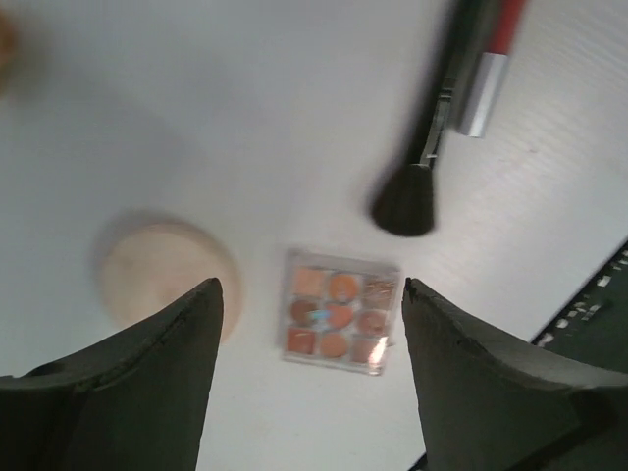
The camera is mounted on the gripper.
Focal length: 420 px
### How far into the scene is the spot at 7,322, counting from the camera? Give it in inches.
11.6

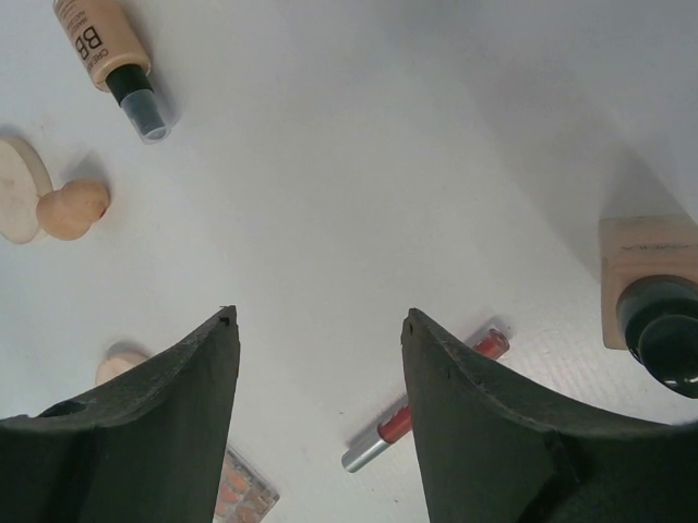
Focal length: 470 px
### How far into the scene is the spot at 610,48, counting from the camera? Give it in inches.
7.4

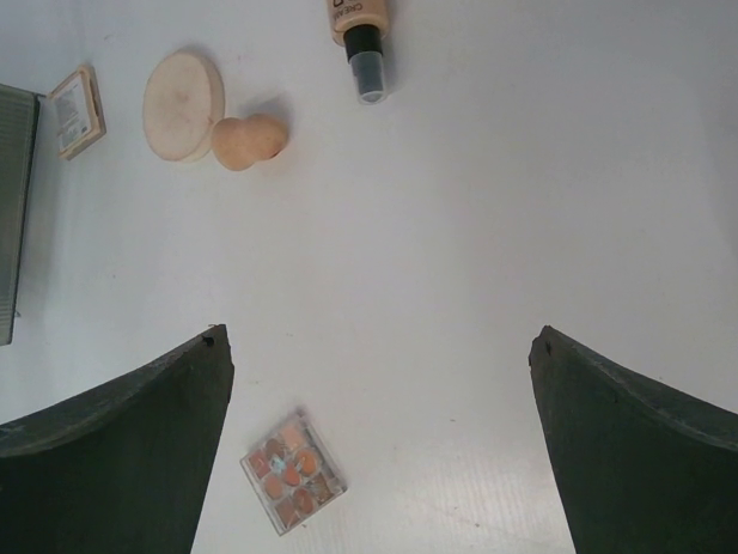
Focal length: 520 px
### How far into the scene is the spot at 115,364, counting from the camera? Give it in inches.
19.9

